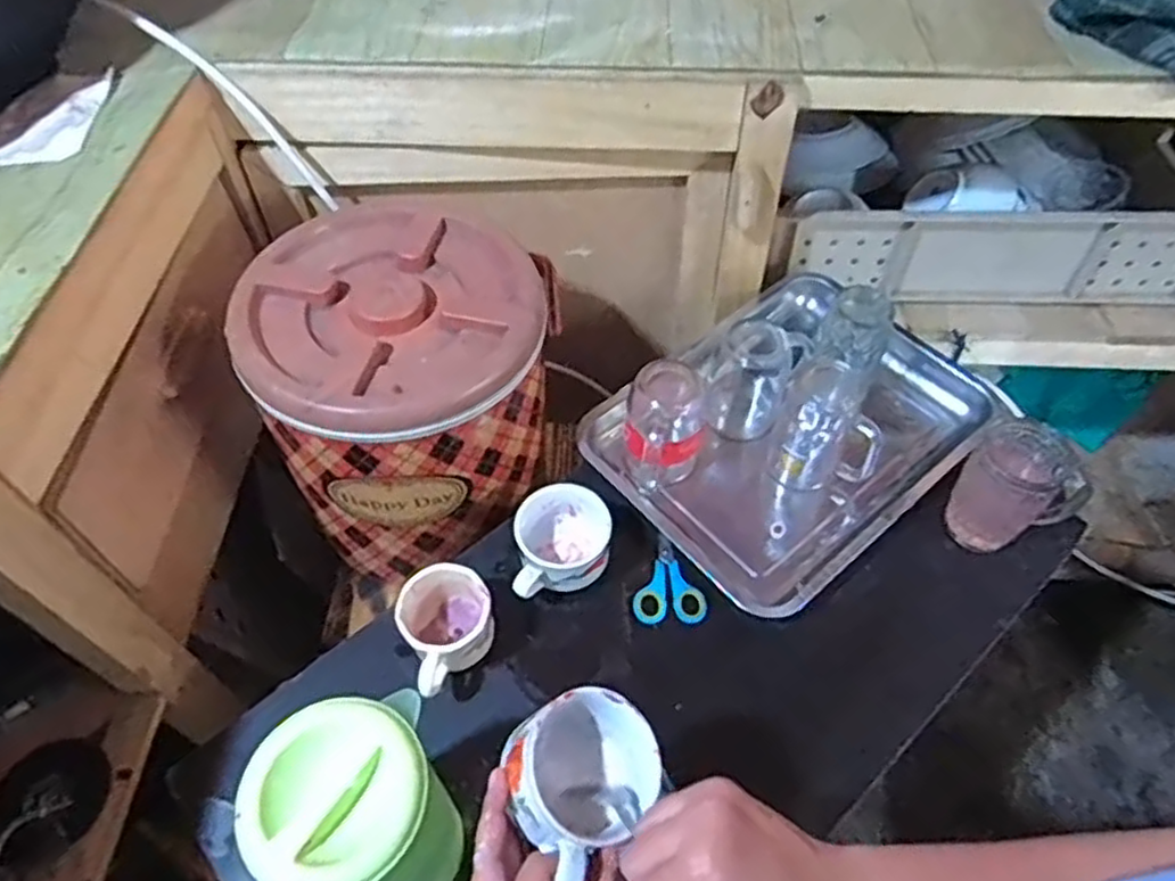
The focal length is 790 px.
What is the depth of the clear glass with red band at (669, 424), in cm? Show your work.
Endpoints: (663, 359), (663, 485)
True span ≈ 12.7 cm
Span in the image = 485 − 359 = 126 px
Distance from the camera = focal length × true span / span in the image = 790 × 12.7 / 126 = 79.6 cm
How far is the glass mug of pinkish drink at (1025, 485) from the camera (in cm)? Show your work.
Endpoints: (950, 492), (1090, 492)
True span ≈ 12.9 cm
Span in the image = 1090 − 950 = 140 px
Distance from the camera = focal length × true span / span in the image = 790 × 12.9 / 140 = 72.8 cm
